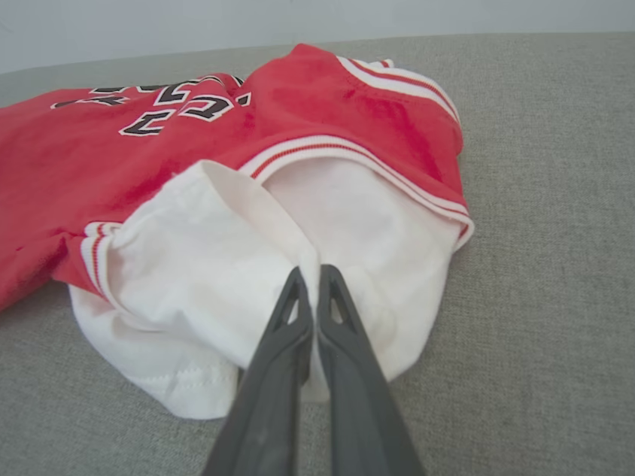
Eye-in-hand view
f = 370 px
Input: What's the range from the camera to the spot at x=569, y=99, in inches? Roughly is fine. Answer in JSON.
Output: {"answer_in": 8}
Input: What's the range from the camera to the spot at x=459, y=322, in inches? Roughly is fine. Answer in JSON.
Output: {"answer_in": 5}
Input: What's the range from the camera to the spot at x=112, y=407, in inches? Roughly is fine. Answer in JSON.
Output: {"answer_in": 6}
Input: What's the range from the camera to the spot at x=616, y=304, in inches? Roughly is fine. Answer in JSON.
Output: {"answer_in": 5}
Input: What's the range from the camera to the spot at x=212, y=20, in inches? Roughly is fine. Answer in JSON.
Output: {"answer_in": 21}
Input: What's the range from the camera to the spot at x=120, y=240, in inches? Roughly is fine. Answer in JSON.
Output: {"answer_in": 5}
